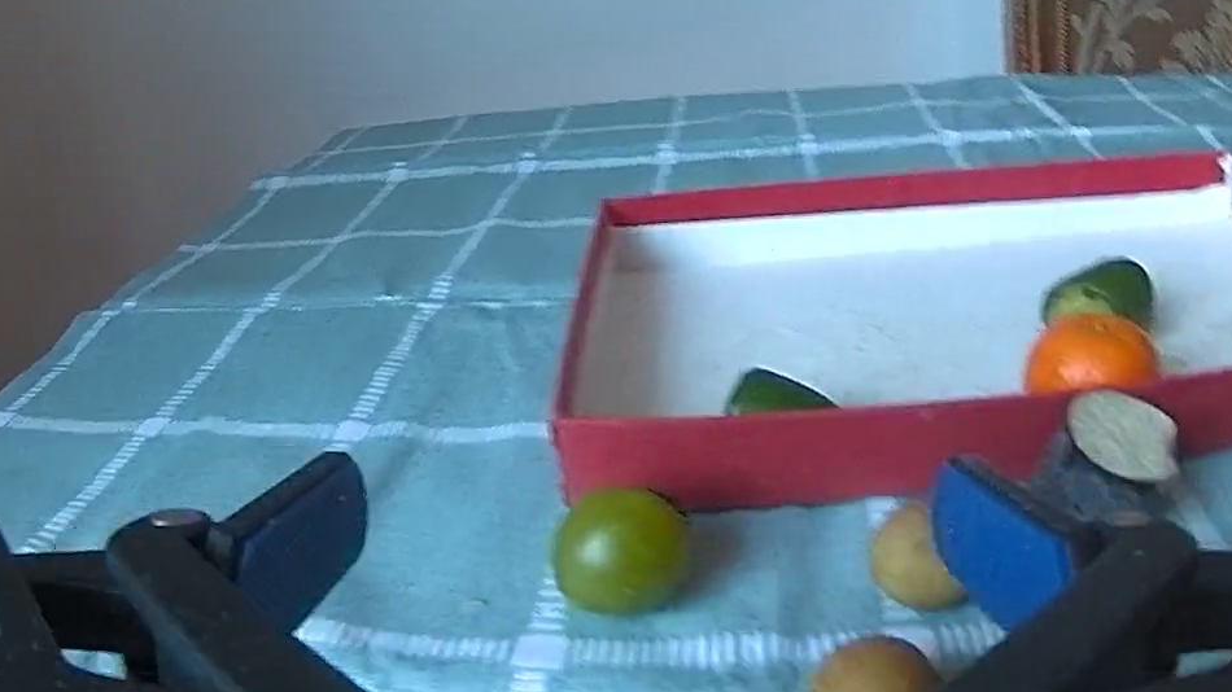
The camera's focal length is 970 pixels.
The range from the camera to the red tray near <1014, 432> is 24.9 cm.
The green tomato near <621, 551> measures 3.4 cm across.
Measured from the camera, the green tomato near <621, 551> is 22.3 cm away.
